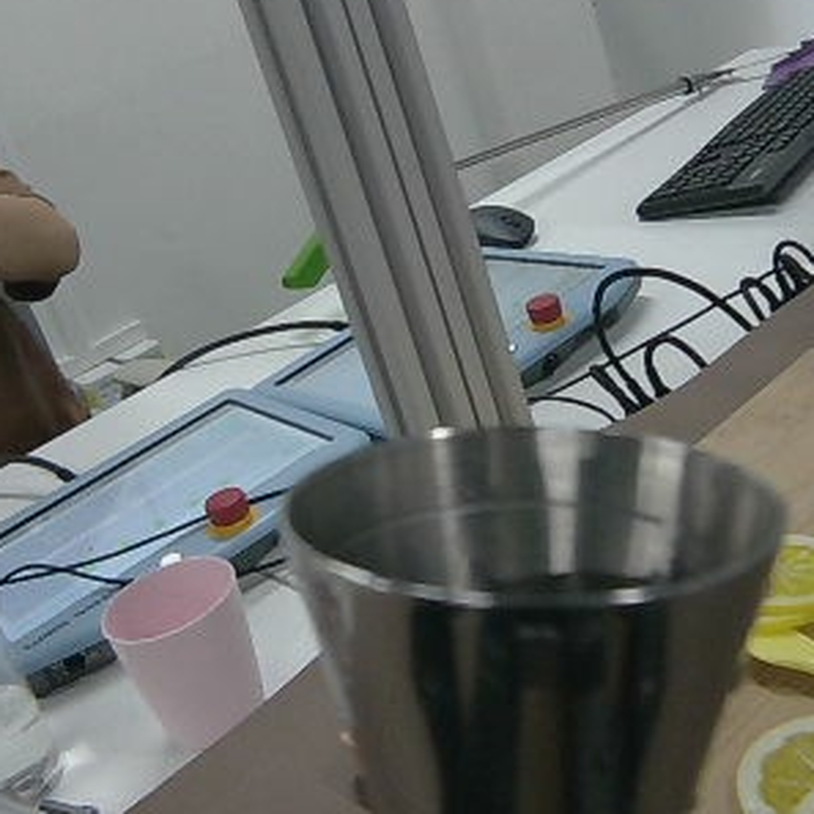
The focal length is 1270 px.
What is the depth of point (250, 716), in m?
0.531
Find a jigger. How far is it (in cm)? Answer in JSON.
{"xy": [530, 601], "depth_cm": 11.7}
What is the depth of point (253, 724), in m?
0.528
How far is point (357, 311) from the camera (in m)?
0.541
